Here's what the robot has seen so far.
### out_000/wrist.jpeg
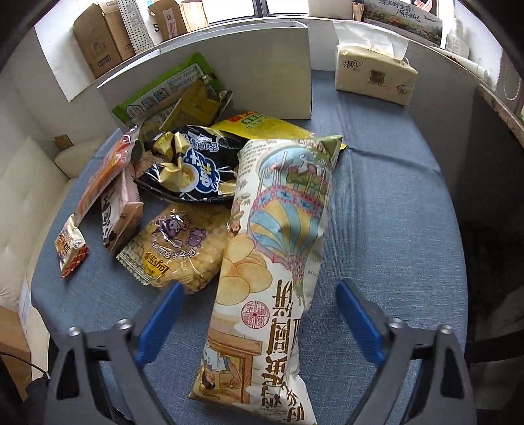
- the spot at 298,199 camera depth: 95 mm
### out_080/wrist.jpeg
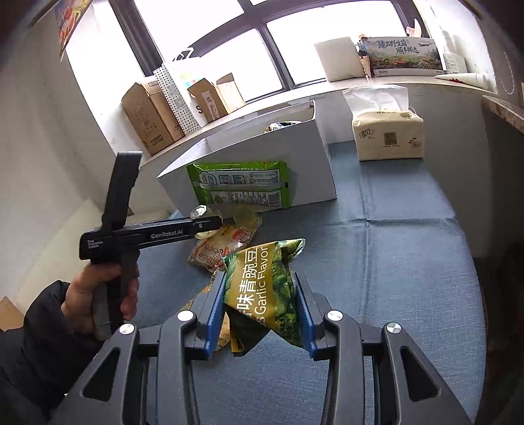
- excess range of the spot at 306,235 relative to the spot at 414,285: 110 mm
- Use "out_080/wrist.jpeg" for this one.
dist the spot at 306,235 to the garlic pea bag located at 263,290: 165 mm
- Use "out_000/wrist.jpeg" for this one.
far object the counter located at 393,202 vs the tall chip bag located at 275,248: The counter
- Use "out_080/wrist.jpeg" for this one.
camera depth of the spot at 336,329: 68 mm
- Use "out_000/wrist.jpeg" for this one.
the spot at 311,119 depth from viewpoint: 220 mm
